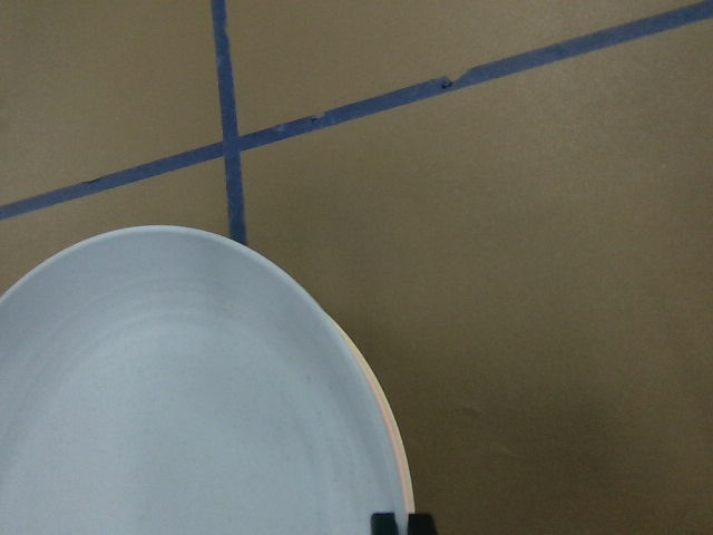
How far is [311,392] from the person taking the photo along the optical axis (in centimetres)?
20.2

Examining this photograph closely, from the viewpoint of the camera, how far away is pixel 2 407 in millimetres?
225

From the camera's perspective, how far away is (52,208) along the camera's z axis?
32.3 centimetres

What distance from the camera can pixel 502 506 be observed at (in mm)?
214

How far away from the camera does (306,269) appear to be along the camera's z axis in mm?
265

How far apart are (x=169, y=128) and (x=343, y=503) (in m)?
0.238

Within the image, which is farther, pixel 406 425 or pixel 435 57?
pixel 435 57

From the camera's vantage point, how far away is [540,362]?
225mm

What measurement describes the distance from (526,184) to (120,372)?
0.668ft

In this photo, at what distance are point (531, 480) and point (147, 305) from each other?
0.178 meters

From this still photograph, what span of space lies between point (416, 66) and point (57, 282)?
0.205m

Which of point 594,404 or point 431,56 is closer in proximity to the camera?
point 594,404

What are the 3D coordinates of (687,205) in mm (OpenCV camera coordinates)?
(145, -26, 226)

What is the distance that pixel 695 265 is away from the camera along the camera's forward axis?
219 millimetres

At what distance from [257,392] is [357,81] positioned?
0.579ft

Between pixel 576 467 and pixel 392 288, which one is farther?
pixel 392 288

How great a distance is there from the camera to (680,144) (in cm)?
23.3

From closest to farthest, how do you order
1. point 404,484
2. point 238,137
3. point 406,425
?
point 404,484 → point 406,425 → point 238,137

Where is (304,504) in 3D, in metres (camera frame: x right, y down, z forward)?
(-0.020, 0.091, 0.197)

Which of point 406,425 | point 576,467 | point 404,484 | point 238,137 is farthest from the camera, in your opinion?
point 238,137

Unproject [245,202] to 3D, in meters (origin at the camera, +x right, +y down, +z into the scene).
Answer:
(-0.062, -0.035, 0.286)

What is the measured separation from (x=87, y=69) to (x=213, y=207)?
0.153 meters

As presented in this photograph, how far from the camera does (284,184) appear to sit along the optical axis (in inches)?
11.10
